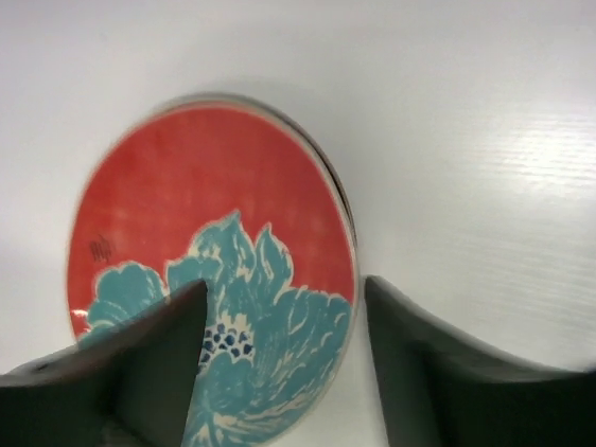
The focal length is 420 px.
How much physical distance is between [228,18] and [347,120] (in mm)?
122

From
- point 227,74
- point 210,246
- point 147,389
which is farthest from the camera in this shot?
point 227,74

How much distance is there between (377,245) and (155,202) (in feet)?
0.488

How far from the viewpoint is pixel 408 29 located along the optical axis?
256mm

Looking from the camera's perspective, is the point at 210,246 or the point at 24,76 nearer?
the point at 210,246

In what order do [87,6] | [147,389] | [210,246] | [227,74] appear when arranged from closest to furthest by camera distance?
1. [147,389]
2. [210,246]
3. [227,74]
4. [87,6]

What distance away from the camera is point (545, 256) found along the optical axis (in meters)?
0.222

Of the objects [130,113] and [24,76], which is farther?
[24,76]

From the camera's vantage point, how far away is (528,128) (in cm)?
22.8

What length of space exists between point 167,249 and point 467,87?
21.1 cm

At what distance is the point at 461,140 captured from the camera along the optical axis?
0.241 meters

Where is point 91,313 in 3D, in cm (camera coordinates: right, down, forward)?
(-14.4, 6.3, 29.1)

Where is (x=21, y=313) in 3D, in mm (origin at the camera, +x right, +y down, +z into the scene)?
(-251, 81, 377)

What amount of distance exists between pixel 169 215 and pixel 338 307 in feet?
0.438

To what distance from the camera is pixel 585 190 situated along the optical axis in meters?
0.217

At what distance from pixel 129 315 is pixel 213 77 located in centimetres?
17.9

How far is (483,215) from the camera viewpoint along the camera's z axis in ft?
0.771

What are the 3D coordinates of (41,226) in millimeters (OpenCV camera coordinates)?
(-227, 2, 371)

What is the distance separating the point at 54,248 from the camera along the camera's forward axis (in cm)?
36.3

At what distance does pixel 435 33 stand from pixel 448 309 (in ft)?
0.536

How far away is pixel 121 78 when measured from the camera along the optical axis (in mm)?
342

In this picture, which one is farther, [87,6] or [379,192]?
[87,6]

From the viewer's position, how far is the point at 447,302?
24.0 cm
